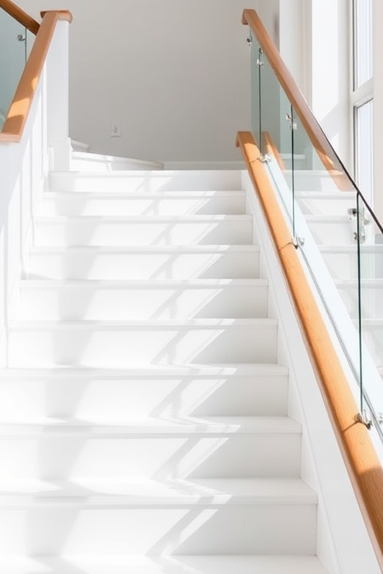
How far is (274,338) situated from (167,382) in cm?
53

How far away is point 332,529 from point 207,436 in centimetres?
61

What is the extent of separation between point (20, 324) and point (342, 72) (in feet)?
9.94

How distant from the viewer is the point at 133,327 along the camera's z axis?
12.5ft

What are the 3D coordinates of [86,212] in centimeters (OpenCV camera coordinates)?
(-54, -38, 476)

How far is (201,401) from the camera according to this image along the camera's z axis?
3.54m

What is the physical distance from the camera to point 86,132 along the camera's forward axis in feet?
24.0

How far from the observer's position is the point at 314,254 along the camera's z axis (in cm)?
343

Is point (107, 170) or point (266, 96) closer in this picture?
point (266, 96)

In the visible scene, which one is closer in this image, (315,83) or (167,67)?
(315,83)

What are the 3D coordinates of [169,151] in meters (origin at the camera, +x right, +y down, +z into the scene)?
(-0.18, -1.07, 7.33)

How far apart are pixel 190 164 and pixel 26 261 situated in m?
3.17

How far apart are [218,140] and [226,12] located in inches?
39.3

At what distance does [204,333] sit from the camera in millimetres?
3804

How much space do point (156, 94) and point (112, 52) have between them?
0.48 m

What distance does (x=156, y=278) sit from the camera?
13.9 ft

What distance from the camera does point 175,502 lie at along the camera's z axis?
299 centimetres

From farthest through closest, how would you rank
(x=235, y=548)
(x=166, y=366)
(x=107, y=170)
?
(x=107, y=170) → (x=166, y=366) → (x=235, y=548)

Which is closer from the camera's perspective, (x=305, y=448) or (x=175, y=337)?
(x=305, y=448)

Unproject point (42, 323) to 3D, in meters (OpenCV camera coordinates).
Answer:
(-0.61, 0.15, 3.82)

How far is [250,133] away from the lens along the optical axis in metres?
5.01

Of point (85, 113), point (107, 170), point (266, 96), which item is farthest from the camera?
point (85, 113)

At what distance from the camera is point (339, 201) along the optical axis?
3.05m
